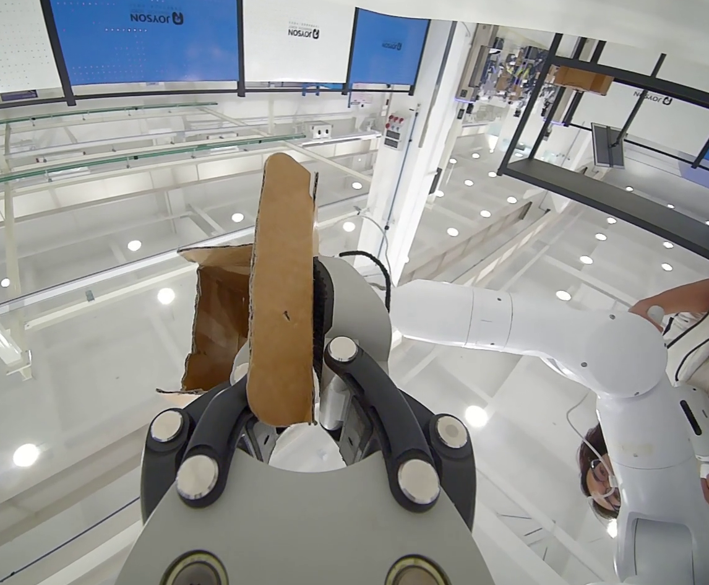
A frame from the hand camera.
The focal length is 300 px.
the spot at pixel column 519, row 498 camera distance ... 3.27m
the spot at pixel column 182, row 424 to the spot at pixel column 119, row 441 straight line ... 3.88m
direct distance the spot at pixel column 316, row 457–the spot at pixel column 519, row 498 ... 2.17m
